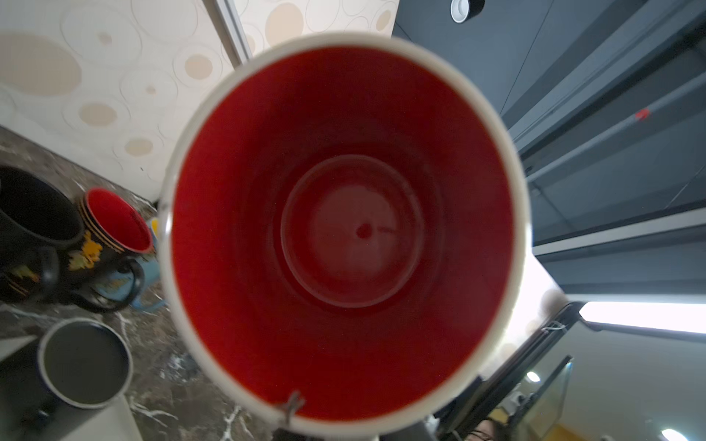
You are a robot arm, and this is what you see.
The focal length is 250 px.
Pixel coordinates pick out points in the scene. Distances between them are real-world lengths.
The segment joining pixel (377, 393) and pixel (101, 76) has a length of 695 millimeters.
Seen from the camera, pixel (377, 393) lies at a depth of 65 millimeters.
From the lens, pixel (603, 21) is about 1772 millimeters away.
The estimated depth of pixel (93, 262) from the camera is 311 millimeters.
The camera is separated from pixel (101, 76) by 469 millimeters.
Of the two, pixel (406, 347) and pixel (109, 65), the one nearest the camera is pixel (406, 347).
